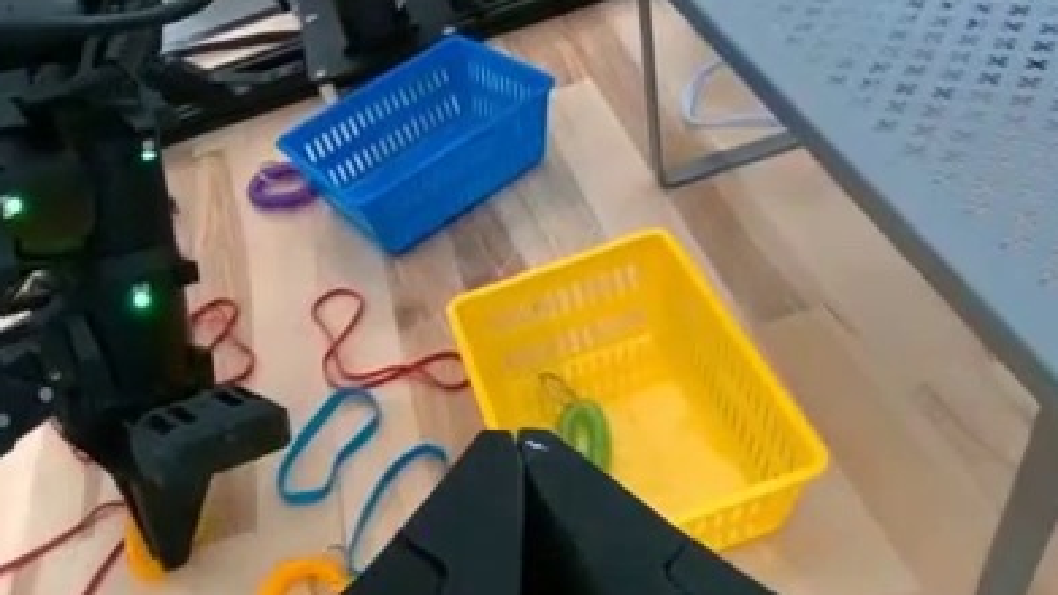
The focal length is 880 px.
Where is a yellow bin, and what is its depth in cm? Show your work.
Location: (612, 323)
Edge pixels: (536, 270), (735, 543)
Size in the image = √((735 - 536)² + (543 - 270)²) = 338 px
Actual size ≈ 15.4 cm
Distance from the camera = focal length × actual size / size in the image = 880 × 15.4 / 338 = 40.1 cm
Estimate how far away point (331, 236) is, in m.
0.58
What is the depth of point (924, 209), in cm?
25.8
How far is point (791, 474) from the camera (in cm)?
31.6
